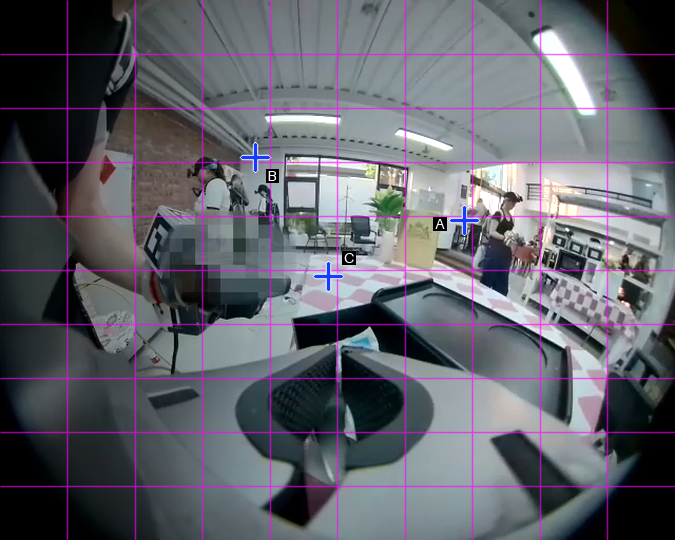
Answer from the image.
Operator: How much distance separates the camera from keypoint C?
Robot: The camera is 0.48 m from keypoint C.
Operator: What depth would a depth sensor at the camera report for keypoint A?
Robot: The depth is 4.52 m.
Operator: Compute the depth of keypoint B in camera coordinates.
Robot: Estimated at 3.54 m.
